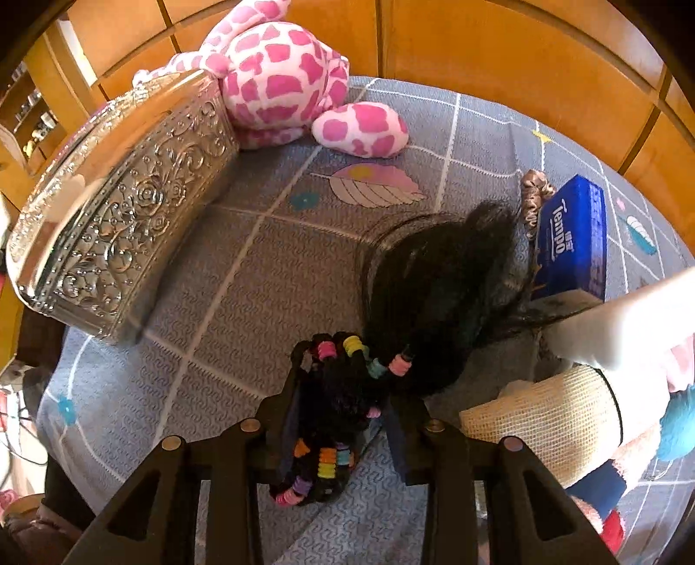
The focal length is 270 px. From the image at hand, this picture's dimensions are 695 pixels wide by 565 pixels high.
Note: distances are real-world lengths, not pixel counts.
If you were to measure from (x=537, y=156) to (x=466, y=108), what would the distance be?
0.095 meters

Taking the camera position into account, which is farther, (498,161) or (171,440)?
(498,161)

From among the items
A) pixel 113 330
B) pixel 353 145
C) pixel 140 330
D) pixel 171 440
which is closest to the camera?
pixel 171 440

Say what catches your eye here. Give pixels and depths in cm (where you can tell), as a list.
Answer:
- brown scrunchie [534, 196]: 15.0 cm
- grey checked tablecloth [243, 278]: 15.5 cm
- black hairpiece [435, 296]: 8.9 cm
- teal toy [678, 426]
- pink spotted plush [282, 74]
- blue Tempo pack [569, 239]

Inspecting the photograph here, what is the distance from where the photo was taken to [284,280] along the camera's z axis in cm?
15.4

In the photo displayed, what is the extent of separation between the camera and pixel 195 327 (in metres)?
0.144

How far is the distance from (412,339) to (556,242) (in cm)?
11.0

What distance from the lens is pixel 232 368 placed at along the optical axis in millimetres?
135

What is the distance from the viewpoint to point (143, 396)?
0.128m

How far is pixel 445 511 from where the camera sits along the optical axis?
4.2cm

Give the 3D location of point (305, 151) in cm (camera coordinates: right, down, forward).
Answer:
(-3.1, -12.8, 19.8)

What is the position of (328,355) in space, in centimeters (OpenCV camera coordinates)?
(-0.5, 2.0, 10.4)

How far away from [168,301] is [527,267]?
0.241 metres

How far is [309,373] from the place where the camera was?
10.5 cm

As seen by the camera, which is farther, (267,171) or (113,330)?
(267,171)

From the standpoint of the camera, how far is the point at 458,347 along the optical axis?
0.308 feet

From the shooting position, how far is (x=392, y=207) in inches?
6.67

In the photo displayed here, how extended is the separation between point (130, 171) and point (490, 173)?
25.0 centimetres
